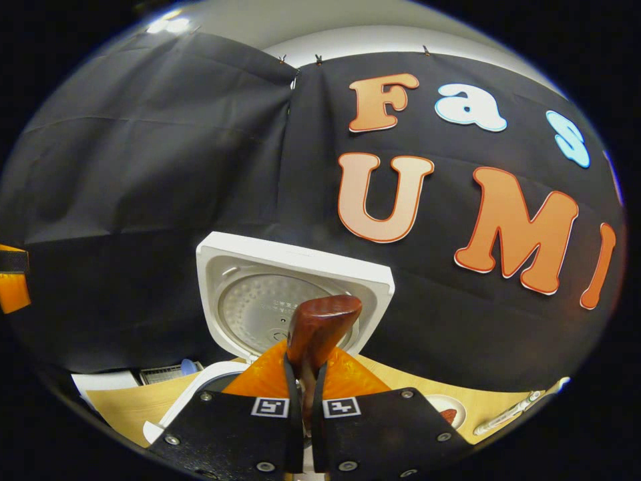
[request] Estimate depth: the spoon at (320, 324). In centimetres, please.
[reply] 8.1 centimetres
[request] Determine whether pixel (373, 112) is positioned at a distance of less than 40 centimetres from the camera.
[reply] No
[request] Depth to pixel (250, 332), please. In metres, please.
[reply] 0.290 metres
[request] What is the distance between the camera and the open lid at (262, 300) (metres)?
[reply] 0.269 metres
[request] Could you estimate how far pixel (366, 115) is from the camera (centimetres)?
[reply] 64.3 centimetres
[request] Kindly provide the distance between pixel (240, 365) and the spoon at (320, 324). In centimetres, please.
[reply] 34.1 centimetres
